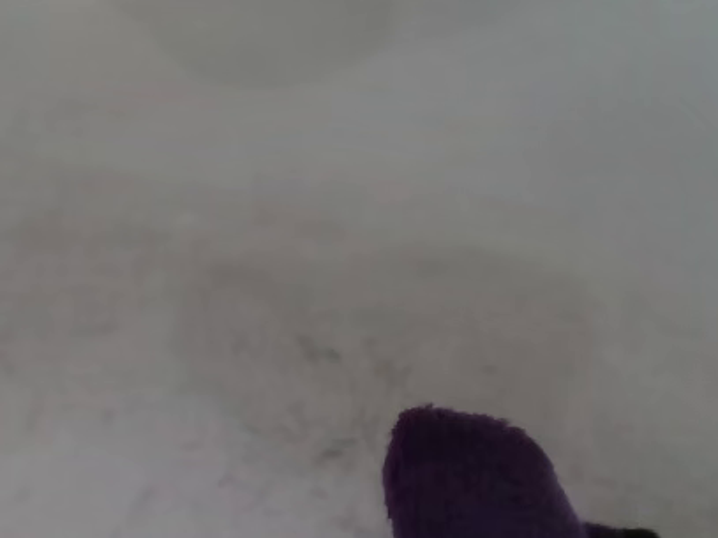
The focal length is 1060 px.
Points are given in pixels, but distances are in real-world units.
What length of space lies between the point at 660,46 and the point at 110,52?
0.173 m

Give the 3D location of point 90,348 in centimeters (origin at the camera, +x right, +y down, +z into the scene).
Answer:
(-6.3, 1.9, 25.1)

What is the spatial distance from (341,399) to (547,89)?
13.1 cm

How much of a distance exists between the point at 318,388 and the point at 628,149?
4.97 inches

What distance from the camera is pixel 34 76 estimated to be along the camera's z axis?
1.000ft

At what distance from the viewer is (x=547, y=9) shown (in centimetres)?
35.2

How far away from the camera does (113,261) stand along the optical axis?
267 millimetres

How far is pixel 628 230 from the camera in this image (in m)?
0.296

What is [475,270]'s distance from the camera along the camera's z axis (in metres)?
0.280

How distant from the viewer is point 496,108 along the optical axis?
1.047 ft

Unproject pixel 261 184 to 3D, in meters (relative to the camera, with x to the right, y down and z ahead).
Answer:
(-0.026, -0.023, 0.289)

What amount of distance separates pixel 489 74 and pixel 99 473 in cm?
17.2

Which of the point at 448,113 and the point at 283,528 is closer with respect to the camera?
the point at 283,528

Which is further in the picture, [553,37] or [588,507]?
[553,37]

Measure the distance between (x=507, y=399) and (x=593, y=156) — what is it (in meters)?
0.091

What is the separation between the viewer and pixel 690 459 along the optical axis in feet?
0.829

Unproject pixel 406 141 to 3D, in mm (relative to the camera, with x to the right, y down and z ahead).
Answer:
(14, -36, 306)

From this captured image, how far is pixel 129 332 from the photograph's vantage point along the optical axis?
25.5 centimetres

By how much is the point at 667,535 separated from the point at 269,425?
0.303 ft

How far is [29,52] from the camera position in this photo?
31.1cm
